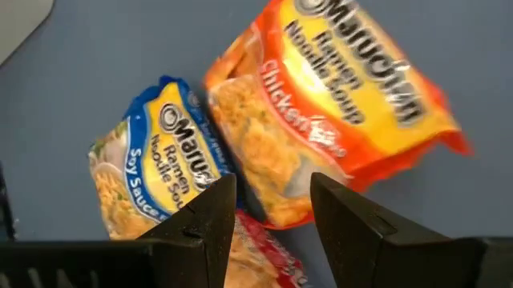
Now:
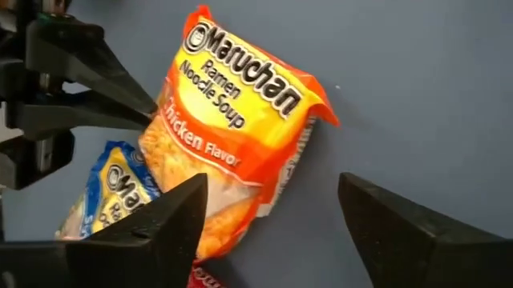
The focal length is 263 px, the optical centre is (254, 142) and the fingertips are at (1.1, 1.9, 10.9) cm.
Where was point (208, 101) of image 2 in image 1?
[319, 80]
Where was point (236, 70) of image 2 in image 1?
[359, 56]
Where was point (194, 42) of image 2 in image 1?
[309, 2]
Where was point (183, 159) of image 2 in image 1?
[278, 133]
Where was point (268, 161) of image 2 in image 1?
[377, 163]
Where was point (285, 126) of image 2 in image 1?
[406, 137]
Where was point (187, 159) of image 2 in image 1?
[284, 135]
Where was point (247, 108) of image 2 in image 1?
[368, 105]
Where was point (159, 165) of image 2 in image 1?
[238, 125]
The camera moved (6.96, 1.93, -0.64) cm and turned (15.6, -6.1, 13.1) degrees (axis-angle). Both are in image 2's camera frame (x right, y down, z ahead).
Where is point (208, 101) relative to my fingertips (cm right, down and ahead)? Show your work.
Same point in image 1: (319, 80)
Lens distortion: small
Without the rotation = (319, 80) rotated by (-15.6, 6.1, -13.1) degrees = (339, 135)
Disparity in x = 339 - 208 = 131 px
Pixels from centre = 339 - 254 = 85 px
Depth = (focal length * move right - pixels from centre * move ahead) / disparity = (263 * 6.96 - 85 * (-0.64)) / 131 = (1830.48 - (-54.4)) / 131 = 1884.88 / 131 = 14.4 cm
Right of the camera = (x - centre x) * depth / focal length = (208 - 254) * 14.4 / 263 = -2.5 cm
Down from the camera = (y - centre y) * depth / focal length = (101 - 142) * 14.4 / 263 = -2.2 cm
From the fingertips = (right, down, depth) - fingertips = (-2.5, -2.2, 14.4) - (1.1, 1.9, 10.9) = (-3.6, -4.1, 3.5) cm
Is that point where the fingertips would close? no
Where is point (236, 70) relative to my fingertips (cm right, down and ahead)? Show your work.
Same point in image 1: (359, 56)
Lens distortion: small
Without the rotation = (359, 56) rotated by (-15.6, 6.1, -13.1) degrees = (371, 104)
Disparity in x = 371 - 236 = 135 px
Pixels from centre = 371 - 254 = 117 px
Depth = (focal length * move right - pixels from centre * move ahead) / disparity = (263 * 6.96 - 117 * (-0.64)) / 135 = (1830.48 - (-74.88)) / 135 = 1905.36 / 135 = 14.1 cm
Right of the camera = (x - centre x) * depth / focal length = (236 - 254) * 14.1 / 263 = -1.0 cm
Down from the camera = (y - centre y) * depth / focal length = (70 - 142) * 14.1 / 263 = -3.9 cm
From the fingertips = (right, down, depth) - fingertips = (-1.0, -3.9, 14.1) - (1.1, 1.9, 10.9) = (-2.1, -5.8, 3.2) cm
Is that point where the fingertips would close? no
